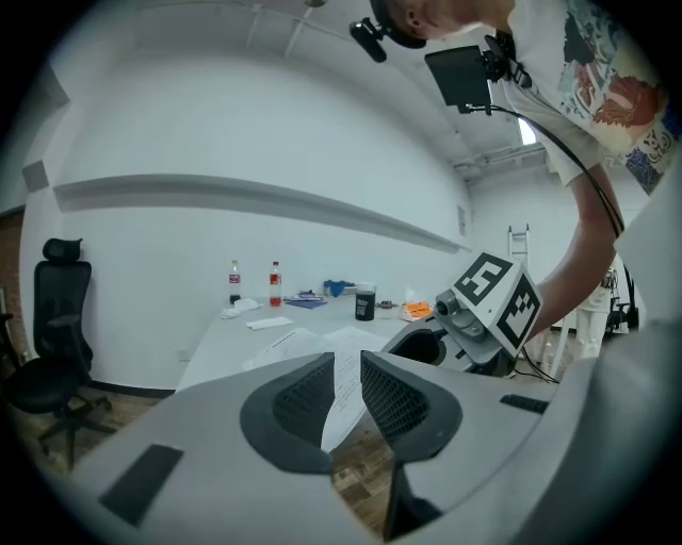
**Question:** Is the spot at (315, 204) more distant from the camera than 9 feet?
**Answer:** nope

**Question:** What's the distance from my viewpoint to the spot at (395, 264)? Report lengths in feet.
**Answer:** approx. 5.8 feet

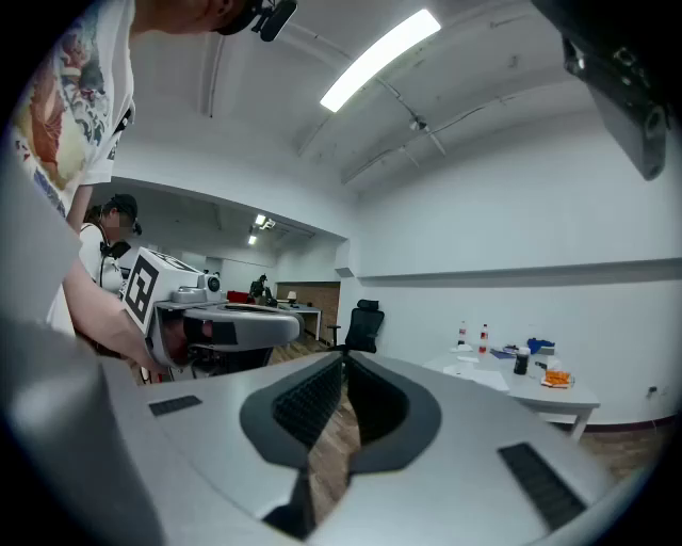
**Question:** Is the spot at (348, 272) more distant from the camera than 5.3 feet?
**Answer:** yep

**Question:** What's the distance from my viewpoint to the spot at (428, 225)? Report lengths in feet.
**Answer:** approx. 6.0 feet

